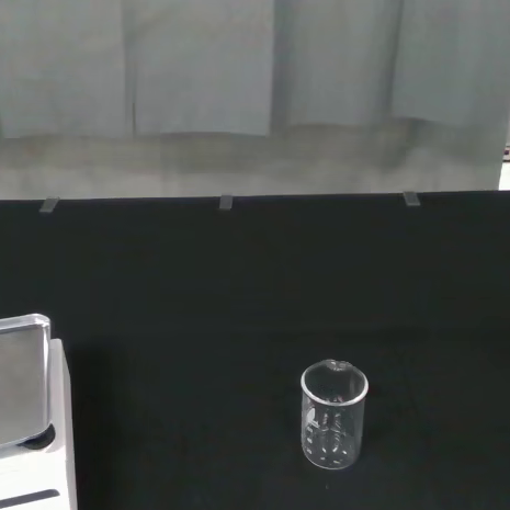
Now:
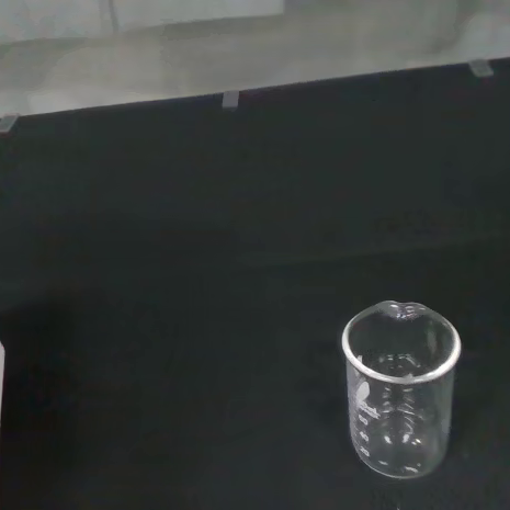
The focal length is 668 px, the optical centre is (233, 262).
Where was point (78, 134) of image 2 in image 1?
[109, 219]
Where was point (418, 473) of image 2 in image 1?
[340, 466]
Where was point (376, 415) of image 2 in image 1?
[318, 426]
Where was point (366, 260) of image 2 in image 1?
[319, 332]
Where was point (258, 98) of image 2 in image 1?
[247, 203]
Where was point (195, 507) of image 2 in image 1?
[203, 479]
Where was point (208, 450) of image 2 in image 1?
[211, 446]
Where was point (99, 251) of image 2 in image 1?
[131, 311]
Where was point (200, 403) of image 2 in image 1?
[205, 418]
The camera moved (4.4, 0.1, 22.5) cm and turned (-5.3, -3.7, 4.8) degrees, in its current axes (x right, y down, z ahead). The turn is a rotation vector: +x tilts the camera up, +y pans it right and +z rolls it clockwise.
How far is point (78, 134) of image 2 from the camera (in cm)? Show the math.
In image 1: (109, 219)
Lens distortion: small
Corrected for the turn = (109, 219) rotated by (5.3, 3.7, -4.8) degrees = (146, 166)
Shift in x = 146 - 78 = 68 px
Pixels from centre = 146 - 233 = -87 px
Depth = (focal length * move right - pixels from centre * move ahead) / shift = (668 * 4.4 - (-87) * 22.5) / 68 = (2939.2 - (-1957.5)) / 68 = 4896.7 / 68 = 72.0 cm
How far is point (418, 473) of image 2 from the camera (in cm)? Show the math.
In image 1: (340, 466)
Lens distortion: small
Corrected for the turn = (340, 466) rotated by (5.3, 3.7, -4.8) degrees = (396, 391)
Shift in y = 391 - 473 = -82 px
Pixels from centre = 391 - 262 = 129 px
Depth = (focal length * move down - pixels from centre * move ahead) / shift = (668 * 0.1 - 129 * 22.5) / (-82) = (66.8 - 2902.5) / (-82) = -2835.7 / (-82) = 34.6 cm
